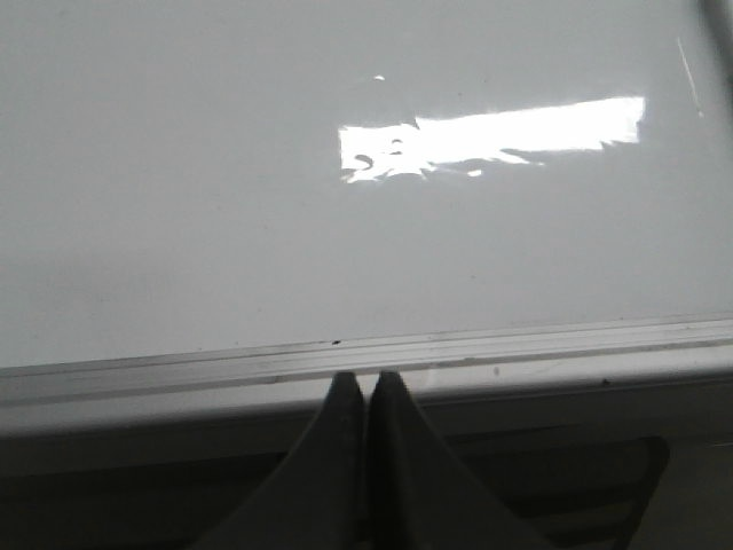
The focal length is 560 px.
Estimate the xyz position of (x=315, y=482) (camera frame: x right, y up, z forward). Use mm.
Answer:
(-7, -30, 74)

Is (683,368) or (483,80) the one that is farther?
(483,80)

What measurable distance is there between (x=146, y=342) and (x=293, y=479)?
0.109 m

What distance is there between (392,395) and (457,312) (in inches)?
3.23

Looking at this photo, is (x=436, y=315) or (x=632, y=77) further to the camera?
(x=632, y=77)

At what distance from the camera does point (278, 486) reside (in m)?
0.073

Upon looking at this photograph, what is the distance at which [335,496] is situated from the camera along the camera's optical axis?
7.0cm

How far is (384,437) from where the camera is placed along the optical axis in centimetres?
8.7

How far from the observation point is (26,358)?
6.45 inches

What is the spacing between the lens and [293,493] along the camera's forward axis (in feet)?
0.234

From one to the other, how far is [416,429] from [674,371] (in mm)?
114

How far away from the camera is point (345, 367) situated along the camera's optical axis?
16.6cm

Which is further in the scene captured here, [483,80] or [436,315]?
[483,80]

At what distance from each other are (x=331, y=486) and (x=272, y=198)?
0.123 m

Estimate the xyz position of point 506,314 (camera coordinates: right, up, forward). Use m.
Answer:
(0.044, -0.020, 0.178)

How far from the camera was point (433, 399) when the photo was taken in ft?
0.523

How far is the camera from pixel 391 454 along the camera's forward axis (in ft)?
0.268

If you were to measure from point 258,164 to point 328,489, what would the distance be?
0.133 m

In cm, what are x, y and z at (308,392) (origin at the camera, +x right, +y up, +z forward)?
(-1.7, -3.9, 15.9)

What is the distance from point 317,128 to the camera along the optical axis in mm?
191

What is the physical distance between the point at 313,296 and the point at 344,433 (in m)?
0.092
